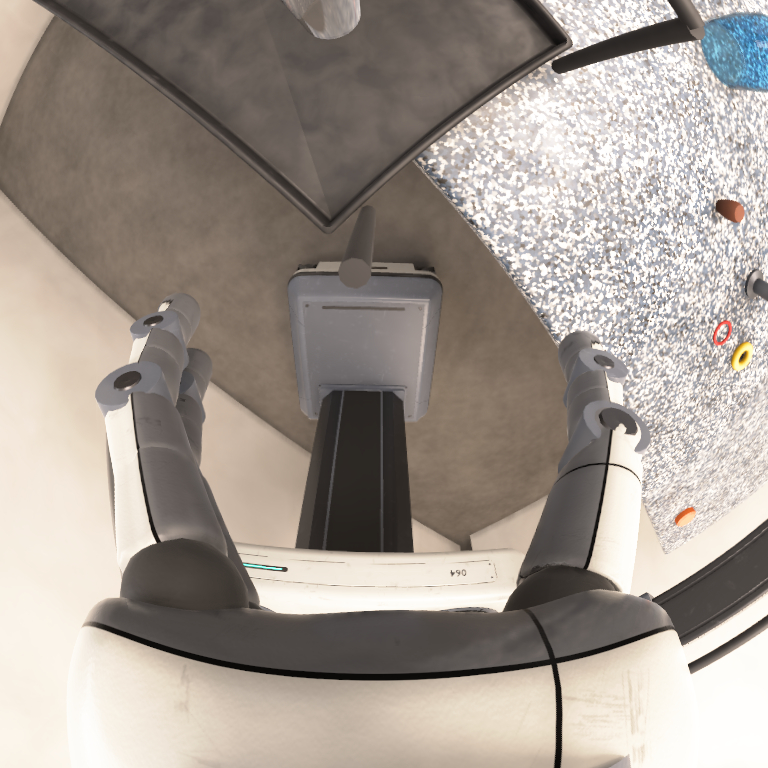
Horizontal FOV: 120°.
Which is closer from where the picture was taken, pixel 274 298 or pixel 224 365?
pixel 274 298

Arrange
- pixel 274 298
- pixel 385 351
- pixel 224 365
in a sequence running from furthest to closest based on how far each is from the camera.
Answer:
pixel 224 365 → pixel 274 298 → pixel 385 351

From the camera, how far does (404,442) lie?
1.06 m

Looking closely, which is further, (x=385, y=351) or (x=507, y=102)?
(x=385, y=351)

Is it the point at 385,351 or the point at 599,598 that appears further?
the point at 385,351

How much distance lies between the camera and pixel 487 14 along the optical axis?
217 millimetres

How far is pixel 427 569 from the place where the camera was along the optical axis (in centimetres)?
47.2

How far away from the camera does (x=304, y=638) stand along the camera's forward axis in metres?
0.03

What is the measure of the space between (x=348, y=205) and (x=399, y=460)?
0.75 meters

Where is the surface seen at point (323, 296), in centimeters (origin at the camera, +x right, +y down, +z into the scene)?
(-17.6, -25.5, 103.9)

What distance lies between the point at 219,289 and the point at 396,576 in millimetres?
1213

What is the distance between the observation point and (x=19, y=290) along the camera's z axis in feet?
2.86

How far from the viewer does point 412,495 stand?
1.98 metres

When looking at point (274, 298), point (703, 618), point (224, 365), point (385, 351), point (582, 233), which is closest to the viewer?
point (703, 618)

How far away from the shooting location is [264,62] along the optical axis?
0.25 metres

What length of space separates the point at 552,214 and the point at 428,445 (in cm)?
148.4

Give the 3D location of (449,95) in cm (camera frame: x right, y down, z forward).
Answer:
(6.3, -27.9, 27.5)

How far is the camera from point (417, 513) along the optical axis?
2.09m

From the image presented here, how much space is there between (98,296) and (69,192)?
0.48m

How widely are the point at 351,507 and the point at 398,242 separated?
86.4 cm

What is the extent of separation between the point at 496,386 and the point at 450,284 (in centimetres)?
52.0

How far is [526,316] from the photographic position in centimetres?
135.1

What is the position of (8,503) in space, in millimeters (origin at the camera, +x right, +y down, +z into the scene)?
(-1023, 325, 583)
